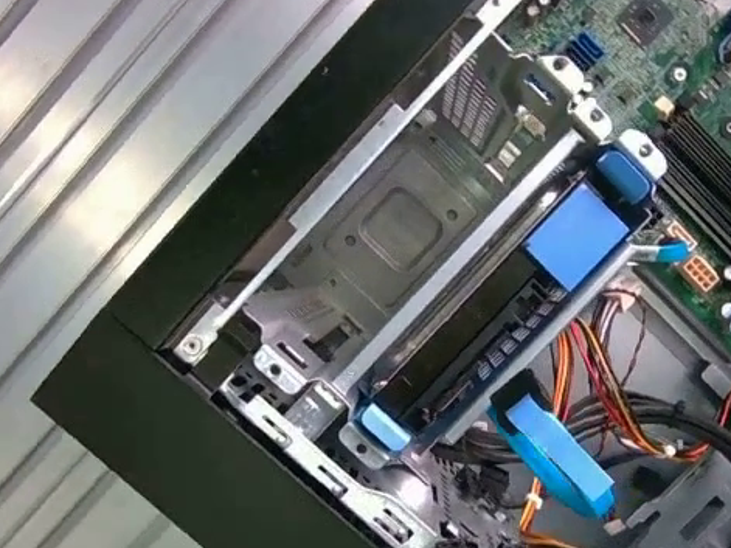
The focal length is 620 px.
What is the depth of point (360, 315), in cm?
35.6
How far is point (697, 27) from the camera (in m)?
0.329
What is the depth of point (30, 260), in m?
0.353
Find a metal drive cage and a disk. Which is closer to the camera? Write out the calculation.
Metal drive cage: at (387, 224), depth ≈ 35.2 cm
Disk: at (475, 334), depth ≈ 20.2 cm
Comparison: 20.2 < 35.2
Answer: disk
